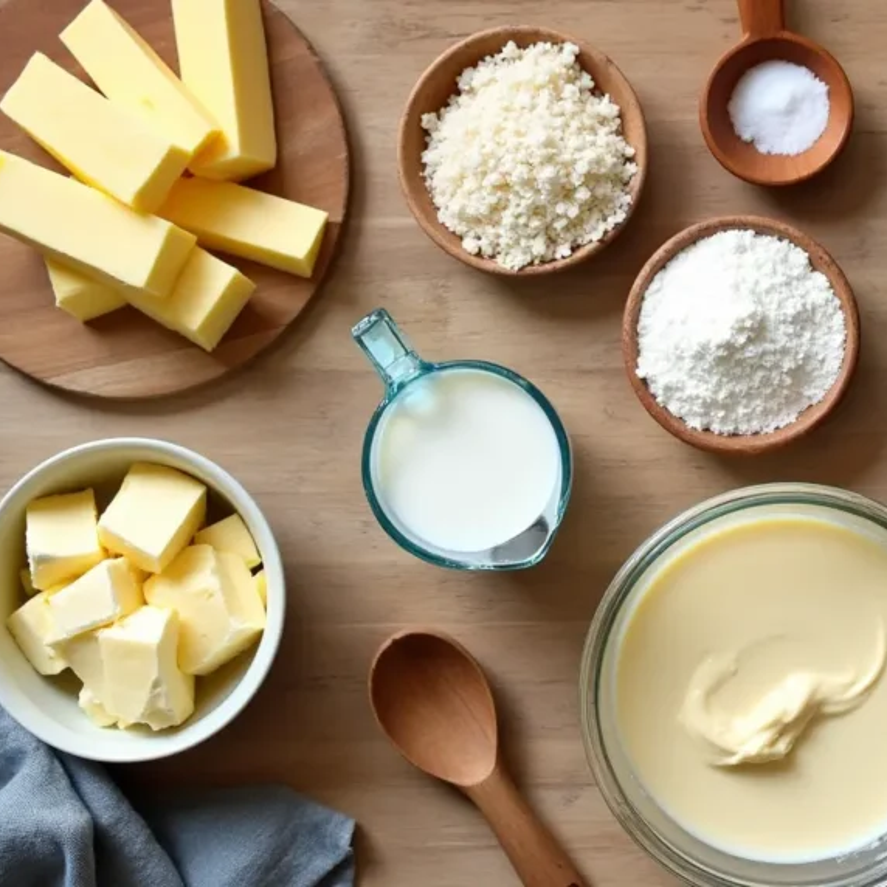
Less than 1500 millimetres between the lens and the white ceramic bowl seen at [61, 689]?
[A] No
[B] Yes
B
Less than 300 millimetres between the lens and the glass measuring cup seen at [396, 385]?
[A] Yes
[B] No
B
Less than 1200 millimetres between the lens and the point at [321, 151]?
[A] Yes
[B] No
A
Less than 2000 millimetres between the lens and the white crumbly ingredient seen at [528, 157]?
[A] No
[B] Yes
B
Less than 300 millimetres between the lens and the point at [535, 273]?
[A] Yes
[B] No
B
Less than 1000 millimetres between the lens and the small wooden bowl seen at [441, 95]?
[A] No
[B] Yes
B
